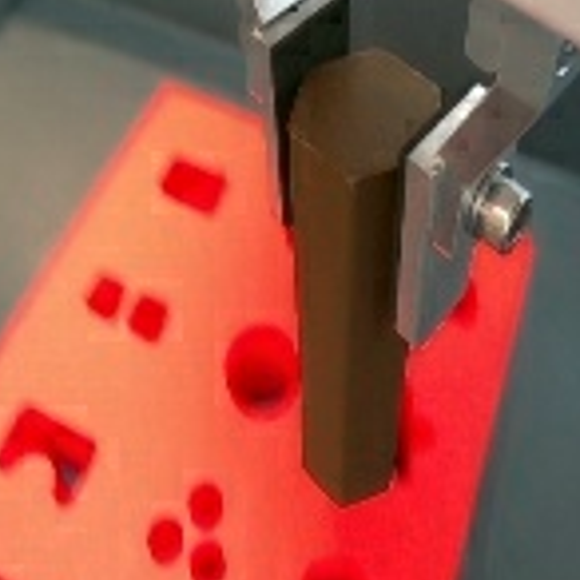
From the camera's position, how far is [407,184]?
0.11 metres

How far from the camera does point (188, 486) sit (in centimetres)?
27.2

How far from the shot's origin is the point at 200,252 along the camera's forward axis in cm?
33.2

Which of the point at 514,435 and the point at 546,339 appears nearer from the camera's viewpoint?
the point at 514,435

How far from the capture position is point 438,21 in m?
0.40

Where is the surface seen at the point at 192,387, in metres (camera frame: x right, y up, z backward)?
(-0.046, -0.035, -0.295)

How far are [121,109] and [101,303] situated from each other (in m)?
0.17

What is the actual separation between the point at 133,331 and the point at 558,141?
0.949 ft

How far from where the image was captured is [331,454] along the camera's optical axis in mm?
179

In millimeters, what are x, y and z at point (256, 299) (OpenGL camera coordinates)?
(-17, -4, -318)

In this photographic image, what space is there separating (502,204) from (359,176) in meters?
0.03

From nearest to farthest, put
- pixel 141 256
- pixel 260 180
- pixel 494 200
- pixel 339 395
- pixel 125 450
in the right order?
pixel 494 200 < pixel 339 395 < pixel 125 450 < pixel 141 256 < pixel 260 180

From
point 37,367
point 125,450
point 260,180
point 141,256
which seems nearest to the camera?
point 125,450

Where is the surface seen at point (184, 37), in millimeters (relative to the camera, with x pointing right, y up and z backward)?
(-80, 143, -495)

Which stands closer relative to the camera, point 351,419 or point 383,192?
point 383,192

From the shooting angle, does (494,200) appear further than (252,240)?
No

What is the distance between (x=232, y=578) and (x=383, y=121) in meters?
0.18

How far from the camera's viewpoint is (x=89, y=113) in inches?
18.01

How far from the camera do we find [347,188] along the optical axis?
11.8 centimetres

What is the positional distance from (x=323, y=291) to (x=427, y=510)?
0.494ft

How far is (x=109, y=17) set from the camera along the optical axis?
1.663 feet

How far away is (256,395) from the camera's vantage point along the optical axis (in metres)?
0.33

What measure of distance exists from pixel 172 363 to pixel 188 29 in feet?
0.87
